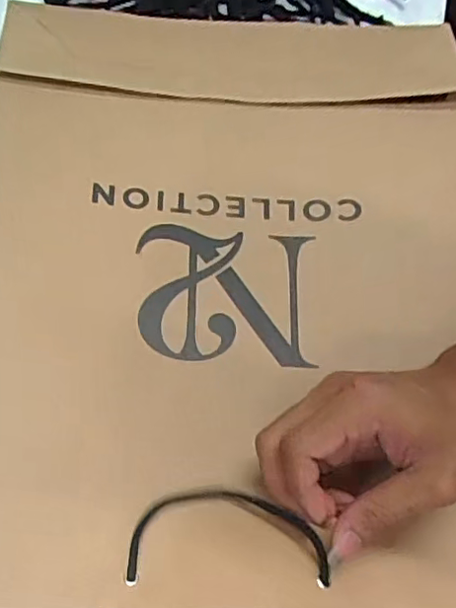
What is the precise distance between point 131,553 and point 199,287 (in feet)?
0.58

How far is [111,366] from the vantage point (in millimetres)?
343

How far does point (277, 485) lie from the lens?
0.29 meters

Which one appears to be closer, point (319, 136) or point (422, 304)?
point (422, 304)

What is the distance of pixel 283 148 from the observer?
44.6cm

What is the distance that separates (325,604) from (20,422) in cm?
20.5

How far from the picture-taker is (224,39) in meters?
0.47

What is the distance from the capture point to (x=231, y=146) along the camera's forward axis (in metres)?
0.44

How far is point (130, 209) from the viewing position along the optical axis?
0.40 metres

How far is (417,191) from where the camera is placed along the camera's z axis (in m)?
0.44

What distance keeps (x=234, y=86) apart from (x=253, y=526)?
0.31 metres

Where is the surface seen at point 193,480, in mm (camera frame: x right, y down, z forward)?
(-20, 105, 314)

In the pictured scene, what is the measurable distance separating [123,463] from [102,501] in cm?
2.7

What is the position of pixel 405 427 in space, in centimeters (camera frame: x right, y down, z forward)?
(8.5, 6.2, 27.6)

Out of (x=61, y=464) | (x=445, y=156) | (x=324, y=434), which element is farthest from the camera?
(x=445, y=156)

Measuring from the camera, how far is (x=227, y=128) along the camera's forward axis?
0.44 metres

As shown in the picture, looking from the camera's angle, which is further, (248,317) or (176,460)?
(248,317)

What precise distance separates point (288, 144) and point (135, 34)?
0.466ft

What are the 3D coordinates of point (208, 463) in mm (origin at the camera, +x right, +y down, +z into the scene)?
(-11, 97, 322)

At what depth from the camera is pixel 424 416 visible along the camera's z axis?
10.94 inches

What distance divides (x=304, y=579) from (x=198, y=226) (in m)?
0.24

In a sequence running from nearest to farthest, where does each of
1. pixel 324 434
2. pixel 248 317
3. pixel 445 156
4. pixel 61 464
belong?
1. pixel 324 434
2. pixel 61 464
3. pixel 248 317
4. pixel 445 156

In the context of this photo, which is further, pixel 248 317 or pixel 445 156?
pixel 445 156
